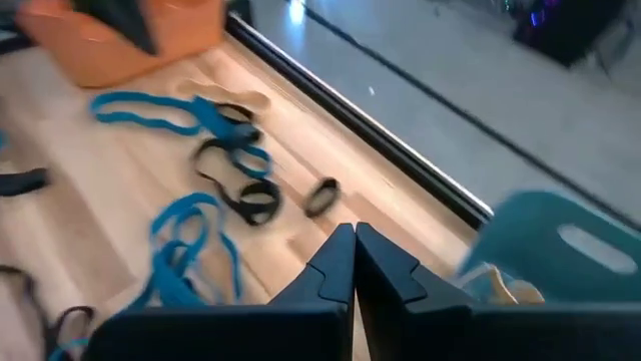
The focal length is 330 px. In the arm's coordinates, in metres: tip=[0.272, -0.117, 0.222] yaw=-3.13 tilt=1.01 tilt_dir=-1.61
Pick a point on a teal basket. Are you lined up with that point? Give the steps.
Teal basket: pixel (561, 241)
Where the gripper would land if it went straight down: (316, 356)
Gap right in the picture ≈ 0.222 m
Gap up in the picture ≈ 0.086 m
Picture right, in the arm's axes = (cos(yaw), sin(yaw)) = (cos(-3.13), sin(-3.13)) = (-1.000, -0.012)
Picture up, in the arm's axes = (-sin(yaw), cos(yaw)) = (0.012, -1.000)
Move = gap right · picture right + gap up · picture up = 0.222 · (-1.000, -0.012) + 0.086 · (0.012, -1.000) = (-0.221, -0.089) m
Goal = tip + move = (0.272, -0.117) + (-0.221, -0.089) = (0.051, -0.206) m
Distance to move = √((-0.221)² + (-0.089)²) = 0.238 m
Lined up (within 0.02 m)? 0.238 ≥ 0.02, so no
